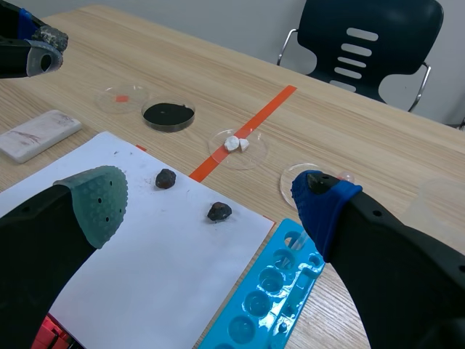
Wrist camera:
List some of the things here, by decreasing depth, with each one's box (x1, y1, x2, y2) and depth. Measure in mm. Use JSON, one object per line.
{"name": "black chair", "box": [278, 0, 443, 111], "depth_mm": 1005}
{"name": "clear petri dish", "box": [95, 84, 149, 113], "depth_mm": 508}
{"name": "petri dish with black powder", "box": [142, 96, 195, 132], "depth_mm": 478}
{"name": "clear petri dish", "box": [209, 129, 268, 169], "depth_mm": 437}
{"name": "white stone", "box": [239, 139, 250, 152], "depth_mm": 432}
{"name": "white stone", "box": [225, 136, 240, 153], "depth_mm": 426}
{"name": "clear petri dish", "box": [280, 163, 355, 209], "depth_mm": 407}
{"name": "white rectangular block", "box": [0, 110, 81, 163], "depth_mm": 389}
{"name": "clear petri dish", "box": [400, 179, 465, 254], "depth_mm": 385}
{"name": "dark rock", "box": [155, 169, 177, 189], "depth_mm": 365}
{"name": "dark rock", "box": [207, 202, 232, 221], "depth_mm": 336}
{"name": "white paper sheet", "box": [0, 132, 273, 349], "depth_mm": 313}
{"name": "blue plastic tray", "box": [199, 219, 324, 349], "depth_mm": 252}
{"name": "dark rock", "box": [31, 25, 68, 55], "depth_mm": 238}

